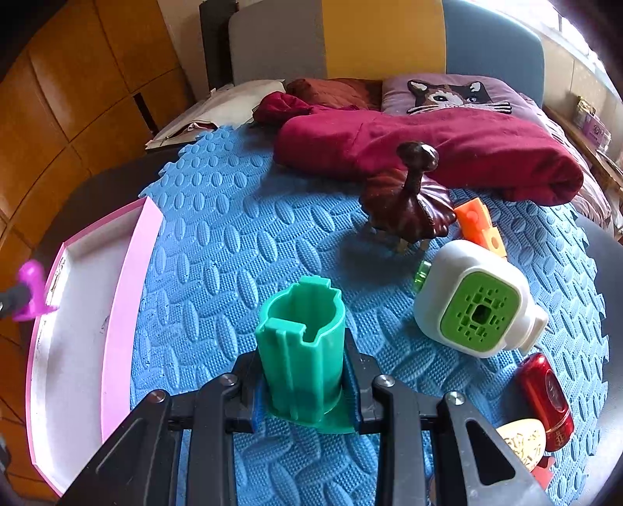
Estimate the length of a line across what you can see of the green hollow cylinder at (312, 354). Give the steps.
Physical size ≈ 2.9 cm
Opposite edges: (260, 358), (343, 353)
Apparent size = √((343 − 260)² + (358 − 353)²) = 83 px
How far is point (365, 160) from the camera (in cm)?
17.6
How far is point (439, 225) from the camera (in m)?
0.122
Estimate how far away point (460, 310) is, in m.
0.089
